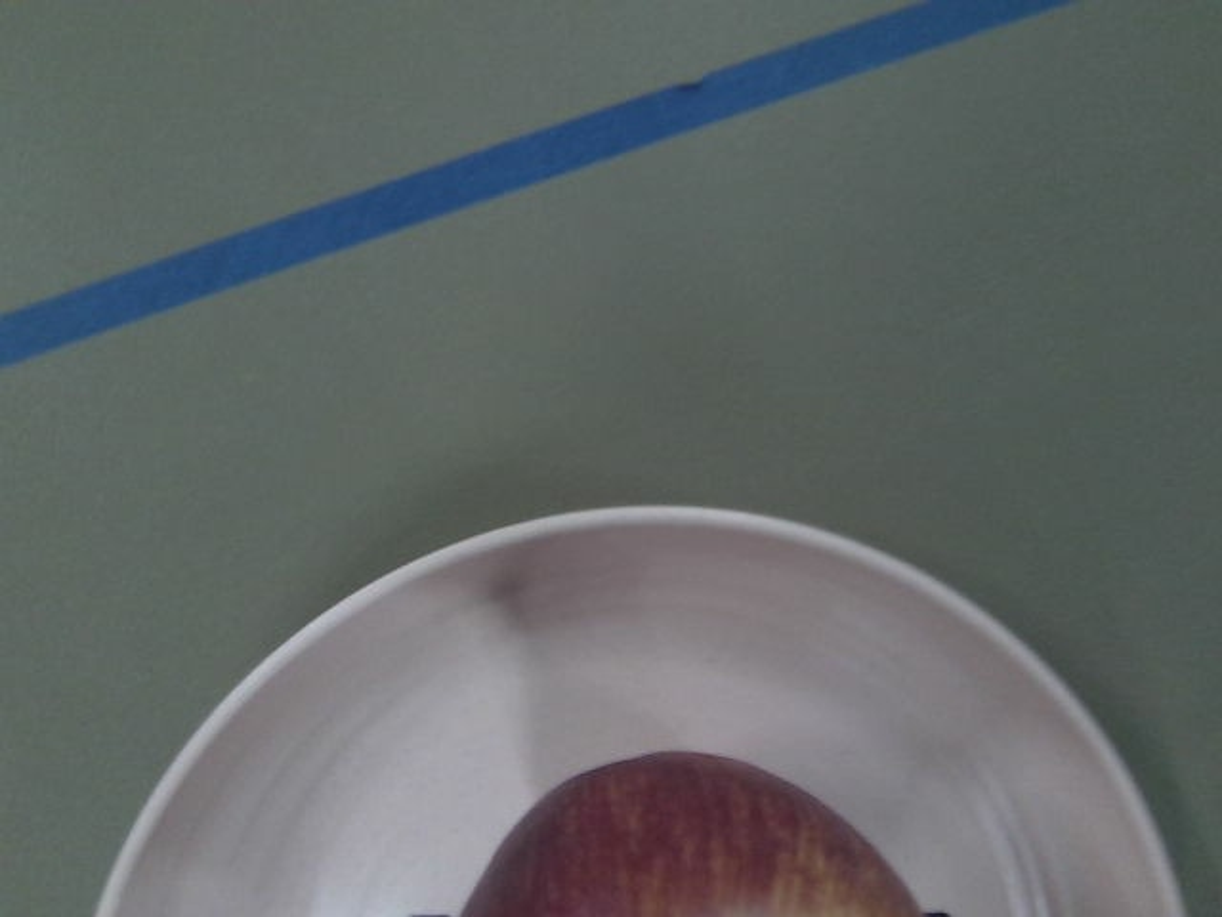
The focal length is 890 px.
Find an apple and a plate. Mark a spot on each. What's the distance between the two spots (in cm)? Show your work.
Apple: at (669, 831), depth: about 14.7 cm
Plate: at (354, 784), depth: about 17.0 cm
Gap in the image plane: about 5.9 cm
Depth gap = 17.0 - 14.7 = 2.3 cm
Straight-line distance = sqrt(gap in the image plane^2 + depth gap^2) = sqrt(5.9^2 + 2.3^2) = 6.3 cm
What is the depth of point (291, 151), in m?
0.180
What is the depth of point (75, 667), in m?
0.178
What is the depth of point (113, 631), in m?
0.178
